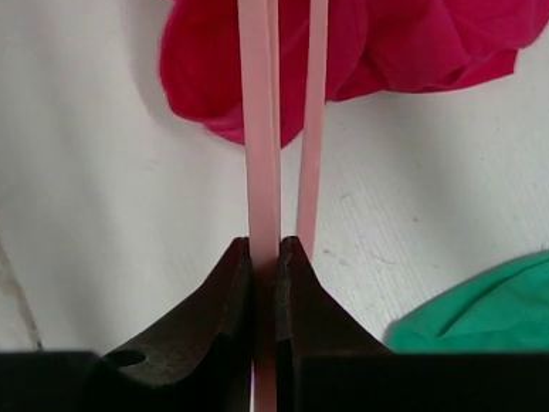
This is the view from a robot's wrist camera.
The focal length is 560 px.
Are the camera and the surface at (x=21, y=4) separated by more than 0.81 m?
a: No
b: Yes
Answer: a
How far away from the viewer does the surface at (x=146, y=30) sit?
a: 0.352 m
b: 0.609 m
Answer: a
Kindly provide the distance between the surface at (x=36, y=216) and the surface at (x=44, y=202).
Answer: 0.010 m
